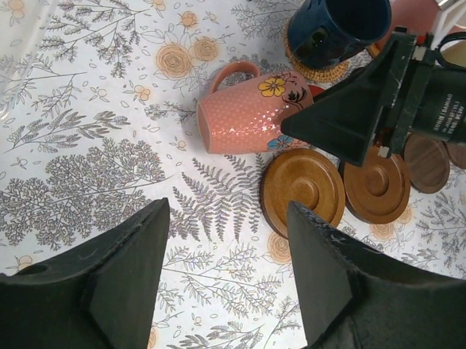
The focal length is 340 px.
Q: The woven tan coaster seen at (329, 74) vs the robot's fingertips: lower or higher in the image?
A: higher
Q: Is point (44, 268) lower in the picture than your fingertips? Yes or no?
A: yes
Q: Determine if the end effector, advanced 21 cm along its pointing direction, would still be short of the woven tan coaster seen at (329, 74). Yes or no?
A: yes
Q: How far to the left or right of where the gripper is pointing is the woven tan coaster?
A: right: 13 cm
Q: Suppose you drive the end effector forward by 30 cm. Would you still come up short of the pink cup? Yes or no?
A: no
